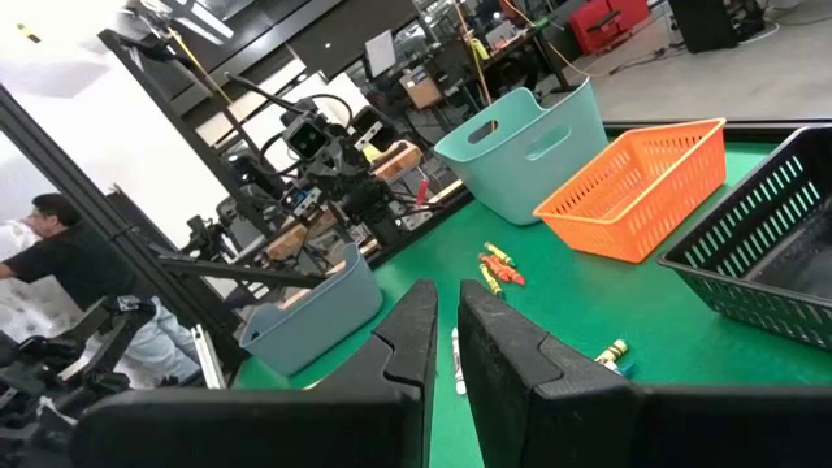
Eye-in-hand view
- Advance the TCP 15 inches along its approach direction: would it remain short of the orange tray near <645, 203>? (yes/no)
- no
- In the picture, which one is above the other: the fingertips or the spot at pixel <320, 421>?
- the fingertips
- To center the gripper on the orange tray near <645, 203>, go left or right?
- right
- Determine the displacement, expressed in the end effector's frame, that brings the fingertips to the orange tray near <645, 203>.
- 7.1 inches right / 1.8 inches down / 9.4 inches forward
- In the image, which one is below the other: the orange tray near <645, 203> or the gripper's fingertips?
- the gripper's fingertips
